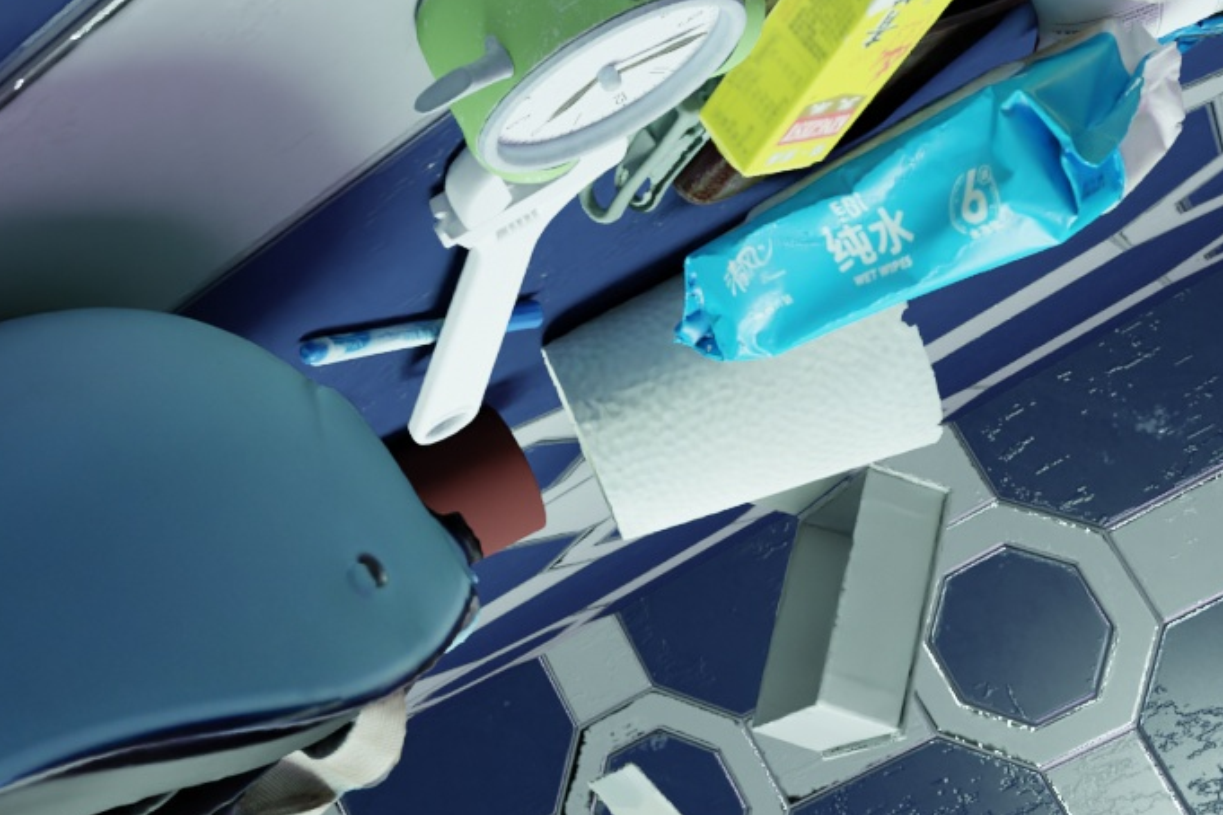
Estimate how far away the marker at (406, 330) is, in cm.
68.5
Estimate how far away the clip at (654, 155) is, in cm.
59.3
